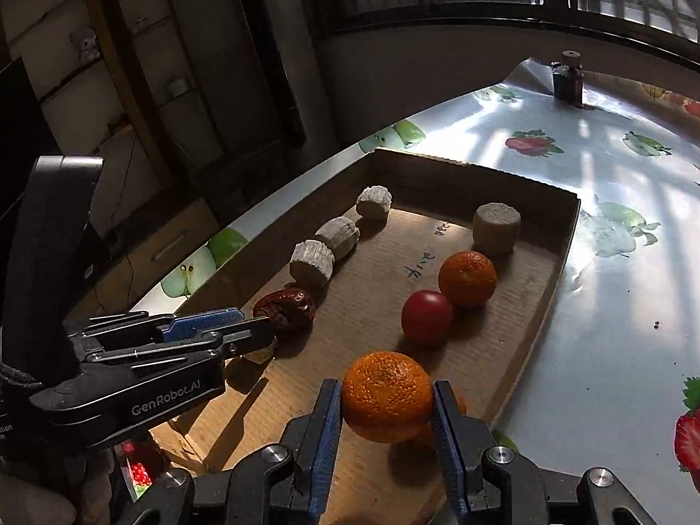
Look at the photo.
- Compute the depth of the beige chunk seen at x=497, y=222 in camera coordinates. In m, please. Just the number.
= 0.219
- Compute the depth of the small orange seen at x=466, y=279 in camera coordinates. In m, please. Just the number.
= 0.194
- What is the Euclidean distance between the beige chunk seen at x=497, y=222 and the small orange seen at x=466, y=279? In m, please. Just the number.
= 0.057
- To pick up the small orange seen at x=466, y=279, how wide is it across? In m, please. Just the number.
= 0.035
